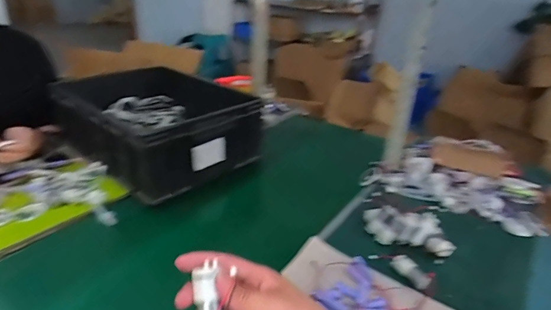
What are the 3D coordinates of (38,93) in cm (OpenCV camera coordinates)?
(-65.5, -16.9, 102.7)

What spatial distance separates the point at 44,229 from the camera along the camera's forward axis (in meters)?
0.734

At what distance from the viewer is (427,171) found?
89.7 cm

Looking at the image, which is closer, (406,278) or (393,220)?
(406,278)

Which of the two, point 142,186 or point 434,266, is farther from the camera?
point 142,186

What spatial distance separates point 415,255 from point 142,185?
1.937 feet

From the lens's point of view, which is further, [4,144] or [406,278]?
[4,144]

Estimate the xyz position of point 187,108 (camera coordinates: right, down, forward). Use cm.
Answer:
(-28.5, -15.0, 119.7)

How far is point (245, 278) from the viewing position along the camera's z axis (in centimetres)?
35.1

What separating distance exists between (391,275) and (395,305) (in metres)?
0.061

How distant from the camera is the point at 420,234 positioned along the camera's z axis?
68.2 cm

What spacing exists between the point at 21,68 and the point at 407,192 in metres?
1.053

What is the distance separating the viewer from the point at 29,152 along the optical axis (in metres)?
0.842

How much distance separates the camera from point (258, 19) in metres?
1.102

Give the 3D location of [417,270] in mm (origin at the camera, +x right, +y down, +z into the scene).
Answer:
(243, 197, 634)

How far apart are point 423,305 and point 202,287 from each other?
1.346 ft

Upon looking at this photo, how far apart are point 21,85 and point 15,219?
1.489ft

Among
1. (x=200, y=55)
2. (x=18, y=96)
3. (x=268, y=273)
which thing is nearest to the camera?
(x=268, y=273)

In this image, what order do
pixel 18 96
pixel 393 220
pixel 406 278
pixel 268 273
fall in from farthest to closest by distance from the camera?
pixel 18 96
pixel 393 220
pixel 406 278
pixel 268 273

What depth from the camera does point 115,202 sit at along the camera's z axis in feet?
2.764

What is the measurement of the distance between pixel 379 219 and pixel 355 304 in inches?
7.91

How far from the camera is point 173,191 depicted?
877mm

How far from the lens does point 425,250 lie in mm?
678
